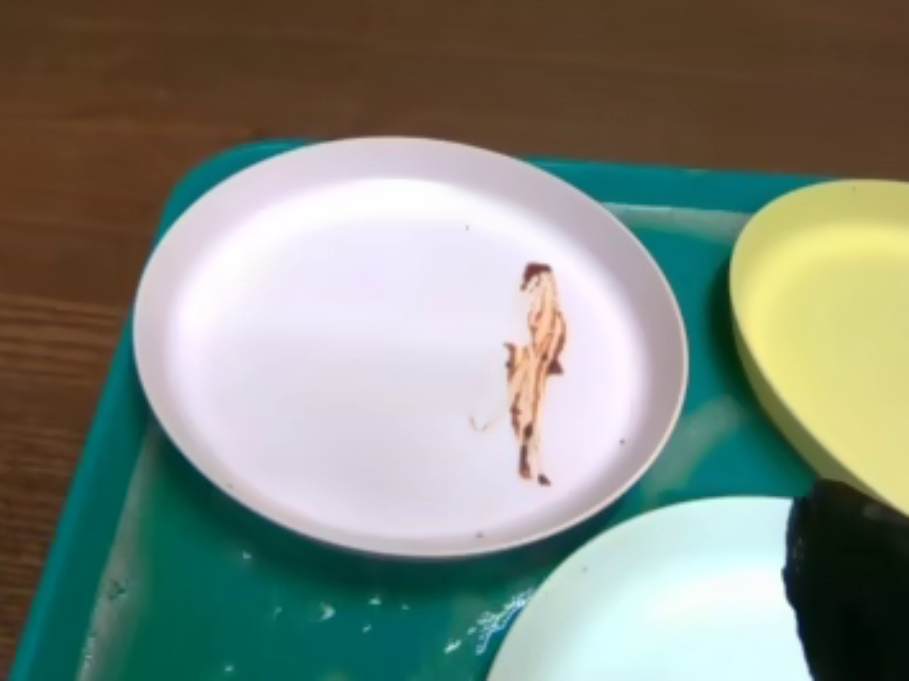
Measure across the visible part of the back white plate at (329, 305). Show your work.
Actual span: about 18.1 cm
Edges: (136, 348), (684, 348)
Span in the image = 684 - 136 = 548 px
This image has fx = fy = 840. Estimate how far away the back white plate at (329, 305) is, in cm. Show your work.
Distance = focal length * actual span / span in the image = 840 * 18.1 / 548 = 27.7 cm
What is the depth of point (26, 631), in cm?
20.8
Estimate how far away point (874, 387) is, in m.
0.293
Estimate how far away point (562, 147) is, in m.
0.399
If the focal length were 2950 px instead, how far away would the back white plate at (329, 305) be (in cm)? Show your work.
Distance = focal length * actual span / span in the image = 2950 * 18.1 / 548 = 97.4 cm
